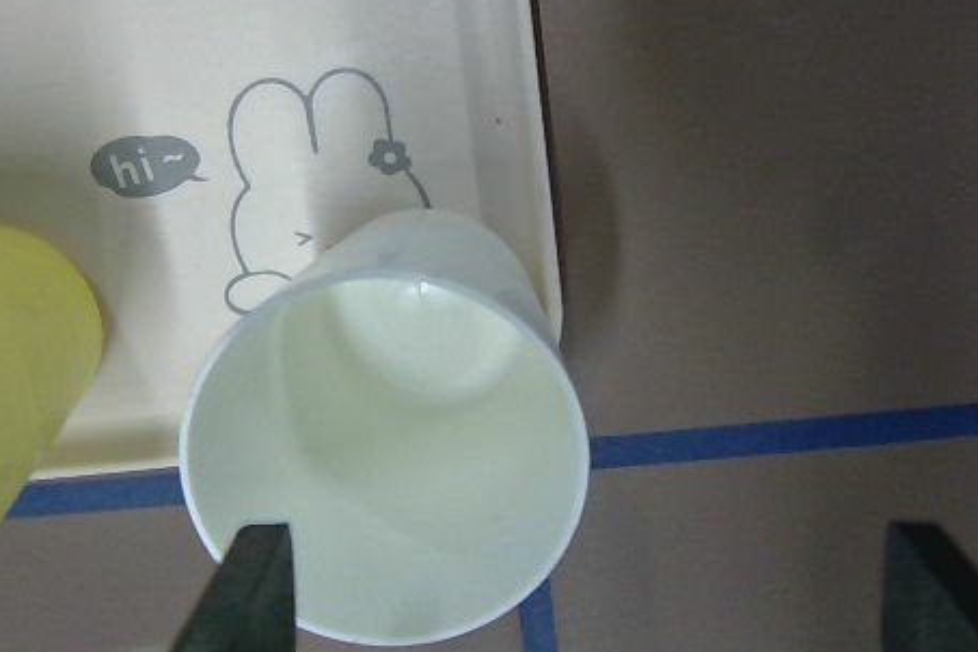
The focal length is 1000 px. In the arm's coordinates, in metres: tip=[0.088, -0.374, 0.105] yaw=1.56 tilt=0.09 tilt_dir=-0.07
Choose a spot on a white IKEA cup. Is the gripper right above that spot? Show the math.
White IKEA cup: pixel (389, 411)
Going straight down, the gripper lands at: (589, 462)
Gap right in the picture ≈ -0.050 m
Gap up in the picture ≈ -0.024 m, after correcting for the viewing angle (in raw pixels, the point is above the landing spot)
Picture right, in the arm's axes = (cos(yaw), sin(yaw)) = (cos(1.56), sin(1.56)) = (0.011, 1.000)
Picture up, in the arm's axes = (-sin(yaw), cos(yaw)) = (-1.000, 0.011)
Move = gap right × picture right + gap up × picture up = -0.050 × (0.011, 1.000) + (-0.024) × (-1.000, 0.011) = (0.023, -0.050) m
New position = tip + move = (0.088, -0.374) + (0.023, -0.050) = (0.111, -0.424) m
Length of the move = √(0.023² + (-0.050)²) = 0.055 m
Lined up (within 0.02 m)? 0.055 ≥ 0.02, so no
